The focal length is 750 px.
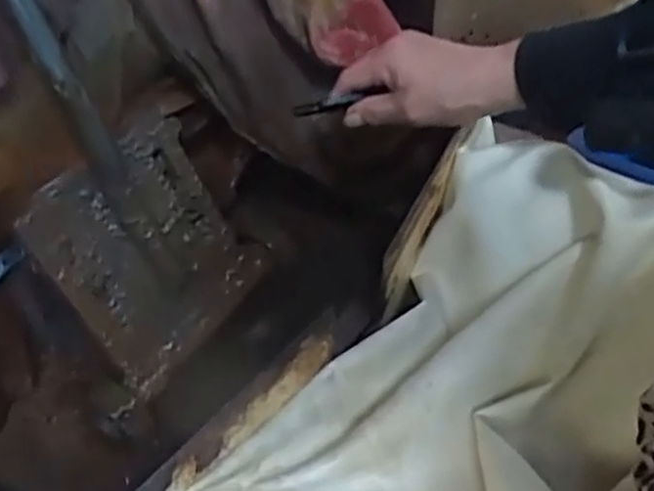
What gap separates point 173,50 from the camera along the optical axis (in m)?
0.569

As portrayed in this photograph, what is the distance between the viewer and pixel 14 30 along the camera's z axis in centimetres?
45.7

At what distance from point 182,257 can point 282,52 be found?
201 millimetres

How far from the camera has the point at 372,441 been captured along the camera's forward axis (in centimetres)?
44.6

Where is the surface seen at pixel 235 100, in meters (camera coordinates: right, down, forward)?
(-0.077, -0.122, 0.627)

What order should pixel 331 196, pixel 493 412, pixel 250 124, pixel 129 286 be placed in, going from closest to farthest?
pixel 493 412
pixel 129 286
pixel 250 124
pixel 331 196

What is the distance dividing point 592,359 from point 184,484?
25.8cm

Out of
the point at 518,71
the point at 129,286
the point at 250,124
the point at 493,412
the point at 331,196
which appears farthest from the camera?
the point at 331,196

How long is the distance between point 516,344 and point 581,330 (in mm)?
40

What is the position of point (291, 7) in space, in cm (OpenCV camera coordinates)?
(-3.1, -20.6, 64.7)

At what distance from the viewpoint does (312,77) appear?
647mm

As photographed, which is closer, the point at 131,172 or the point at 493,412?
the point at 493,412

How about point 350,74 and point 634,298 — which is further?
point 350,74

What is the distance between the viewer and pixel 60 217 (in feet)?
1.724

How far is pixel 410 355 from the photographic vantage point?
19.96 inches

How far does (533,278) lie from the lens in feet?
1.604

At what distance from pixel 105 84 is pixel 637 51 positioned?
35.6cm

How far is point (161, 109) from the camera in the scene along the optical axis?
1.945 ft

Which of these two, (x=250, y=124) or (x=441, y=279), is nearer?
(x=441, y=279)

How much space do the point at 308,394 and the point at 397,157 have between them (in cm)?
28.3

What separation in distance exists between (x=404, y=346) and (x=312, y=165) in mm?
229

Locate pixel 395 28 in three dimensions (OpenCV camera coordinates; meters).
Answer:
(0.061, -0.194, 0.673)

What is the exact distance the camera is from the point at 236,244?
660 mm
